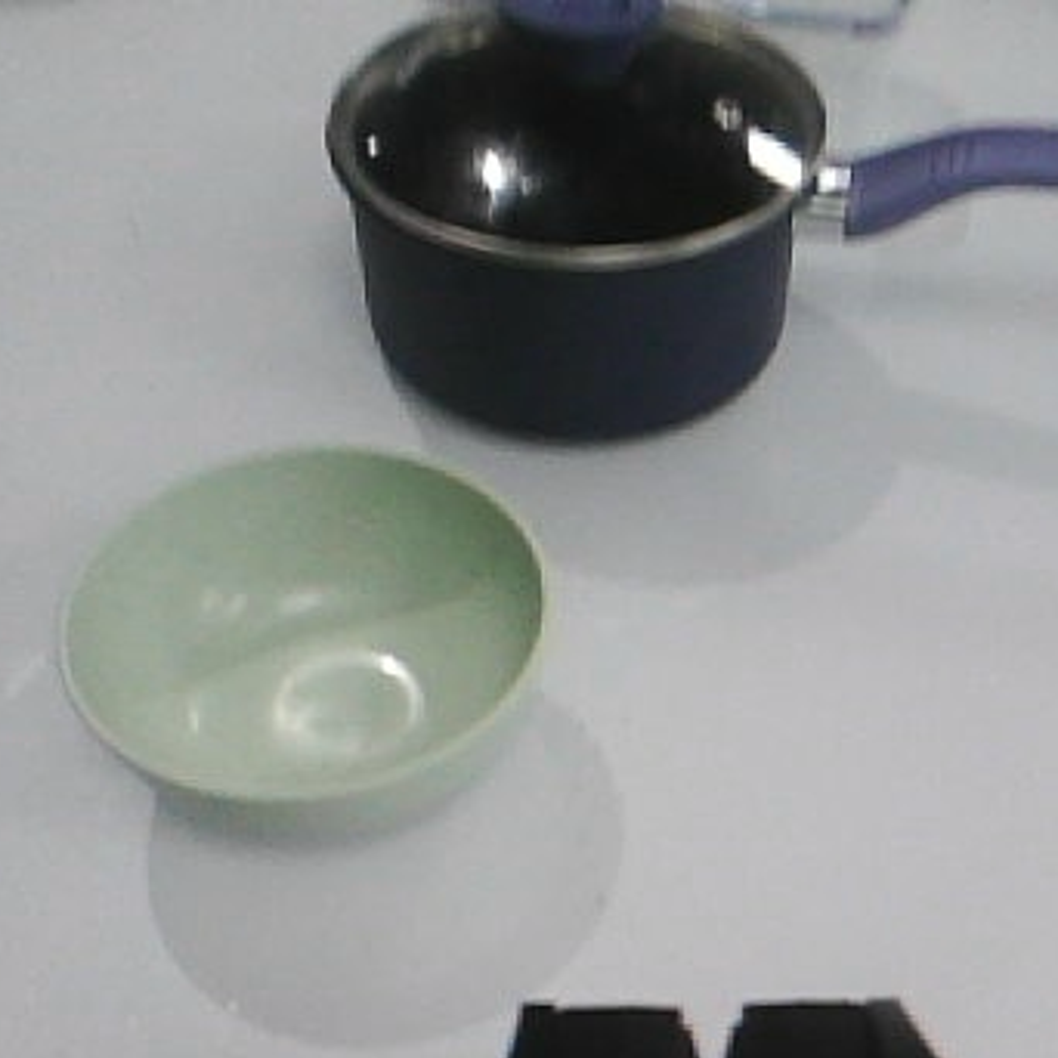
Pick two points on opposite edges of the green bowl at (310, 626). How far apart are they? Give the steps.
True size ≈ 13.2 cm
Edge pixels: (76, 594), (535, 661)
Apparent size = √((535 − 76)² + (661 − 594)²) = 464 px
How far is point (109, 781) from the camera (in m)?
0.46
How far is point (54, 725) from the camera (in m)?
0.47
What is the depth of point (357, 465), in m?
0.48
